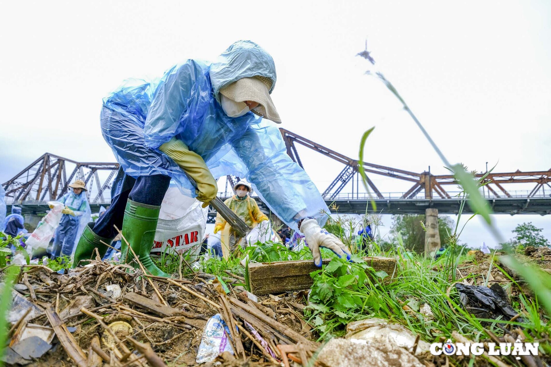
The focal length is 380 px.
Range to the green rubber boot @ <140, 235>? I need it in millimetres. 1514 mm from the camera.
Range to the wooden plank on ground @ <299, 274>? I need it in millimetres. 1236 mm from the camera.
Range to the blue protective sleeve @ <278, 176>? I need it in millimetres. 1619 mm from the camera.
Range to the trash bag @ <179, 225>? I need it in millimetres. 1944 mm from the camera.
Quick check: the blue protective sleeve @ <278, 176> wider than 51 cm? No
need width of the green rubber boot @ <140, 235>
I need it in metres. Close to 0.120 m.
